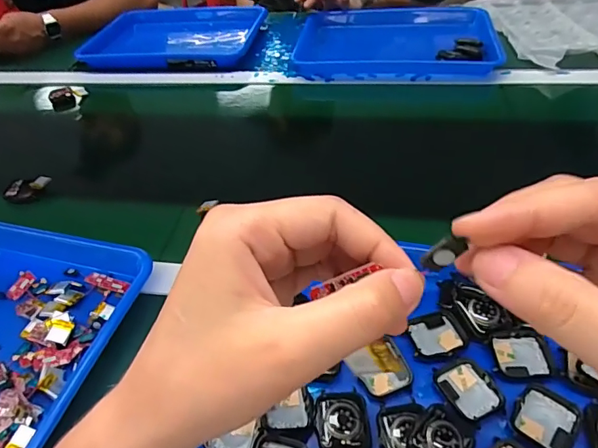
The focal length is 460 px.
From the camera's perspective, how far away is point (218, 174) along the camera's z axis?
1.76 metres

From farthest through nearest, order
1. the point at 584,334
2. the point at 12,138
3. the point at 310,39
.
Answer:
1. the point at 12,138
2. the point at 310,39
3. the point at 584,334

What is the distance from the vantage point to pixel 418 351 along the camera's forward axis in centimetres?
36.3

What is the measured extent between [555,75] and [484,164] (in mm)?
1627

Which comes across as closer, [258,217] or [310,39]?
[258,217]

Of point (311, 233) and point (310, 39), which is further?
point (310, 39)

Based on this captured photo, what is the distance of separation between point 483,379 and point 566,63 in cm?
62.1

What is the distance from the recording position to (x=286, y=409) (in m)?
0.34

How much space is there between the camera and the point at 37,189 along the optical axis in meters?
0.58

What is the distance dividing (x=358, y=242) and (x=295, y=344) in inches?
1.76

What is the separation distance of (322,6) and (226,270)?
2.986ft

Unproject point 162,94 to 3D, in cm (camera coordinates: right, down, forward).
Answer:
(-46.7, -44.3, 153.0)

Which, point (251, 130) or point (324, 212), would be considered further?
point (251, 130)

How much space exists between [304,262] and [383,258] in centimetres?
4.6

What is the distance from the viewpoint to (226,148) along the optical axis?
1742mm

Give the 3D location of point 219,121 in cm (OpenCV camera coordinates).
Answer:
(-29.8, -38.4, 168.6)

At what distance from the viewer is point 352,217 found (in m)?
0.17

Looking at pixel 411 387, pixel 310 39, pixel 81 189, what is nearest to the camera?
pixel 411 387

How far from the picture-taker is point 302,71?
750 millimetres

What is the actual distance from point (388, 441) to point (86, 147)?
1.39 m

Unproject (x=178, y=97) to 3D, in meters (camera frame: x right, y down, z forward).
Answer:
(-0.422, -0.443, 1.574)

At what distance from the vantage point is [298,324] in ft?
0.46

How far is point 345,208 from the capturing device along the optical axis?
165mm
